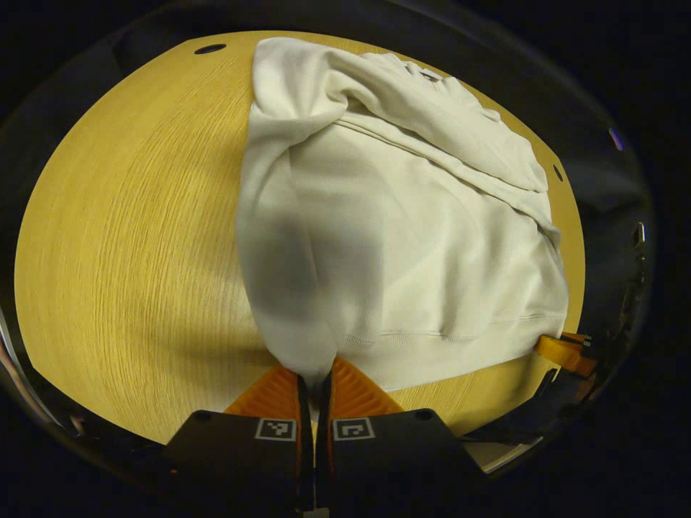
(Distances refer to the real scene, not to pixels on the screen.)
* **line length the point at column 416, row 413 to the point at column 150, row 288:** 0.197 metres.
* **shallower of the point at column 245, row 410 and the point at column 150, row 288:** The point at column 245, row 410.
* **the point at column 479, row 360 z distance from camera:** 0.204 metres.
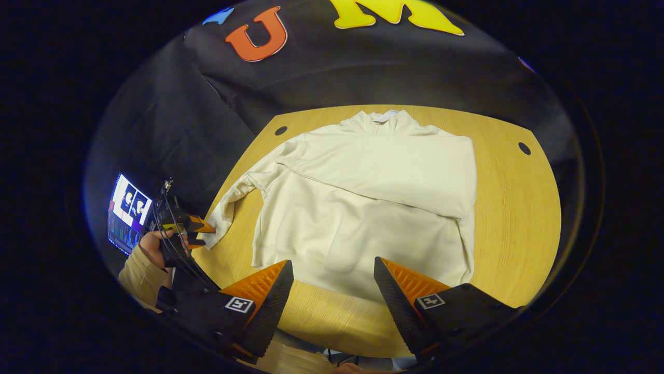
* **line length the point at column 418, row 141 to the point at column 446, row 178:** 0.136 metres.
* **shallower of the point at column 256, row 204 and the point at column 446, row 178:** The point at column 446, row 178.
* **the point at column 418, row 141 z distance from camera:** 0.350 metres.
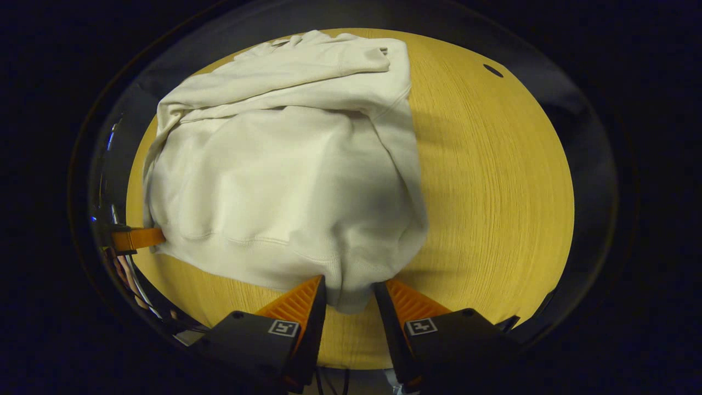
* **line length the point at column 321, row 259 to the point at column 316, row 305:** 0.040 metres.
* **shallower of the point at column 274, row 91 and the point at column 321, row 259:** The point at column 321, row 259.
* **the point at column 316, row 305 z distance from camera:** 0.092 metres.
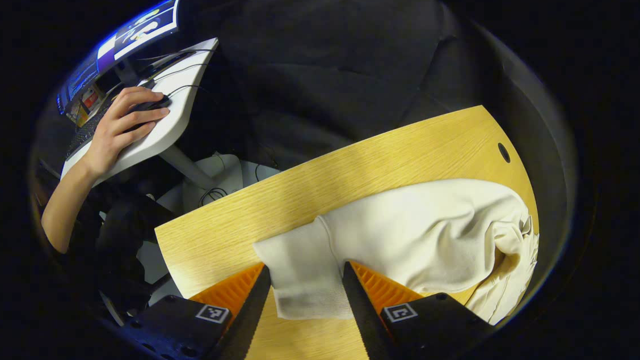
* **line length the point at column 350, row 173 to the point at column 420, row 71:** 0.589 metres.
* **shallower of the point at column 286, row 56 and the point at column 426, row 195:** The point at column 426, row 195.
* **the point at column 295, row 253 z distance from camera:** 0.134 metres.
